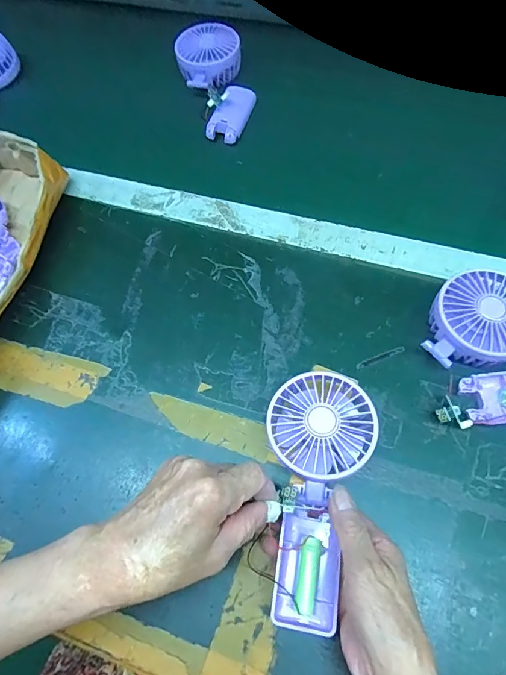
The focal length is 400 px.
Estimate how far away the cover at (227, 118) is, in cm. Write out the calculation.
Edges: (240, 86), (212, 141)
Actual size ≈ 8.0 cm
Apparent size = sqrt((240 - 212)^2 + (141 - 86)^2) = 62 px
Distance = focal length * actual size / apparent size = 400 * 8.0 / 62 = 51.6 cm
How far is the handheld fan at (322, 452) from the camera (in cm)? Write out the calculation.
Edges: (332, 371), (276, 626)
Actual size ≈ 20.1 cm
Apparent size = sqrt((332 - 276)^2 + (626 - 371)^2) = 261 px
Distance = focal length * actual size / apparent size = 400 * 20.1 / 261 = 30.8 cm
